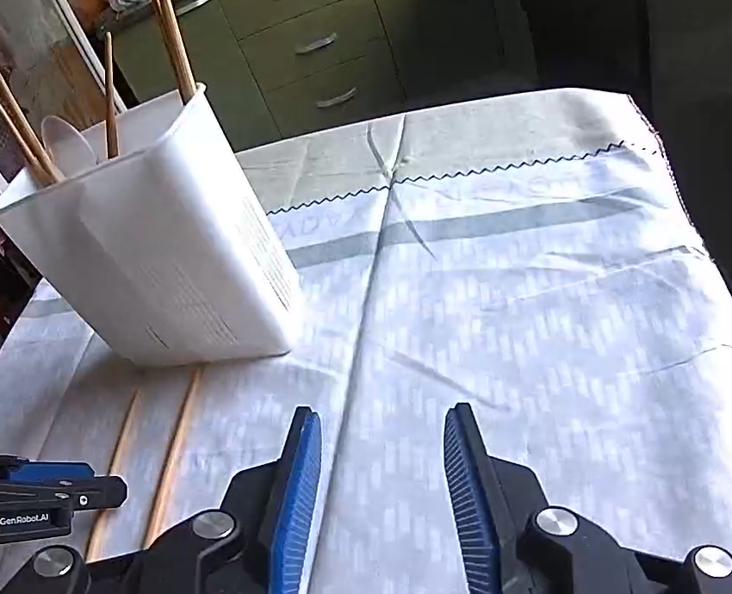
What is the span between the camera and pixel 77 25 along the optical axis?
1.32 m

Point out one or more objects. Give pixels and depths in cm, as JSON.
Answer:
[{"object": "table", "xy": [553, 315], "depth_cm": 27.9}, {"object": "holder", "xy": [174, 238], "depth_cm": 24.9}]

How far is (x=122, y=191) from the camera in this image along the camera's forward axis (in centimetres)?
22.7

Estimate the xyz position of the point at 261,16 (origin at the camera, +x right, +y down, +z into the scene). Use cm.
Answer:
(-34.2, -90.7, 153.0)

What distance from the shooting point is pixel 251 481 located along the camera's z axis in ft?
0.31

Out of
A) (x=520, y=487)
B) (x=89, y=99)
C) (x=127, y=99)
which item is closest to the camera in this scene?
(x=520, y=487)

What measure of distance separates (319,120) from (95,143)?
5.464 feet

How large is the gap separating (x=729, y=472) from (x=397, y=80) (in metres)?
1.81

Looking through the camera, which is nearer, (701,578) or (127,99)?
(701,578)

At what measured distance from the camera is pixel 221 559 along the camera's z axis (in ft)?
0.24

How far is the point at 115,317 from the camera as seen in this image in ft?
1.01

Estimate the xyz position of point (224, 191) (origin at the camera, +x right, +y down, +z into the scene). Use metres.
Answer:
(-0.071, -0.053, 0.256)

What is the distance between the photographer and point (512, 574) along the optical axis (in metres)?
0.07

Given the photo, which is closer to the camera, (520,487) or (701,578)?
(701,578)

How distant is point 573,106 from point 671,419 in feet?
0.98

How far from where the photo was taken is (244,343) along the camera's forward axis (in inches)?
12.42

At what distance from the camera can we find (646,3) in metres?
0.82

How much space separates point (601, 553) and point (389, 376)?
0.22 m
